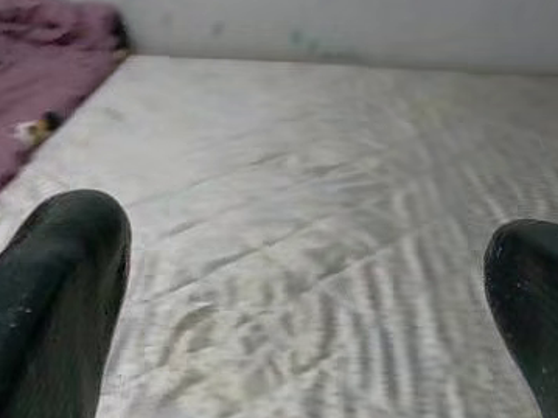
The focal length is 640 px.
When the surface at (523, 313) and the surface at (434, 361) are compared by camera distance, the farther is the surface at (434, 361).
The distance from the camera to the surface at (233, 193) is 91.2 centimeters.
In the comparison between the surface at (269, 181) and the surface at (306, 240), the closer to the camera is the surface at (306, 240).
The range from the camera to the surface at (401, 336) is 66.9 centimeters.
A straight line from the surface at (306, 240) to the surface at (434, 361) would be 24.5 centimeters long.
By my estimate, the surface at (481, 145) is 110.5 centimeters from the camera.
The actual distance between the surface at (401, 336) and the surface at (233, 193) is close to 34.9 centimeters.
